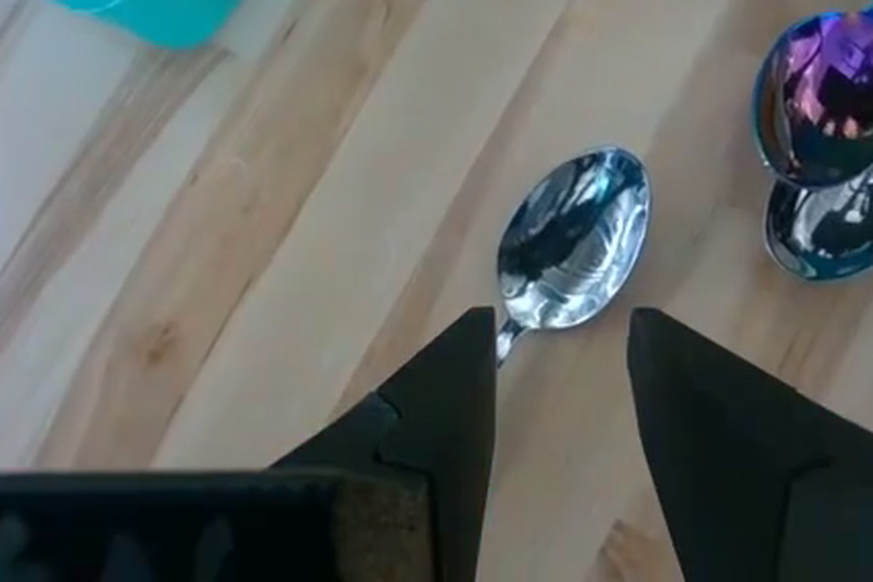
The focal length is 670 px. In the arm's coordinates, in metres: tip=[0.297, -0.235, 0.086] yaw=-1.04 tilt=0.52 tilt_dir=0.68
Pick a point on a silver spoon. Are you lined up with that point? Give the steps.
Silver spoon: at (574, 240)
Spot straight below the gripper: (565, 334)
Offset right in the picture ≈ 0.003 m
Offset up in the picture ≈ 0.027 m
Picture right, in the arm's axes = (cos(yaw), sin(yaw)) = (cos(-1.04), sin(-1.04)) = (0.506, -0.862)
Picture up, in the arm's axes = (-sin(yaw), cos(yaw)) = (0.862, 0.506)
Move = offset right × picture right + offset up × picture up = 0.003 × (0.506, -0.862) + 0.027 × (0.862, 0.506) = (0.025, 0.011) m
Target = tip + move = (0.297, -0.235) + (0.025, 0.011) = (0.322, -0.224) m
Distance to move = √(0.025² + 0.011²) = 0.027 m
Lined up (within 0.02 m)? 0.027 ≥ 0.02, so no
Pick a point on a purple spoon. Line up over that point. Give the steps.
Purple spoon: at (833, 95)
Spot straight below the gripper: (565, 334)
Offset right in the picture ≈ 0.074 m
Offset up in the picture ≈ 0.063 m
Picture right, in the arm's axes = (cos(yaw), sin(yaw)) = (cos(-1.04), sin(-1.04)) = (0.506, -0.862)
Picture up, in the arm's axes = (-sin(yaw), cos(yaw)) = (0.862, 0.506)
Move = offset right × picture right + offset up × picture up = 0.074 × (0.506, -0.862) + 0.063 × (0.862, 0.506) = (0.092, -0.032) m
Target = tip + move = (0.297, -0.235) + (0.092, -0.032) = (0.389, -0.267) m
Distance to move = √(0.092² + (-0.032)²) = 0.097 m
Lined up before moving (within 0.02 m)? 0.097 ≥ 0.02, so no
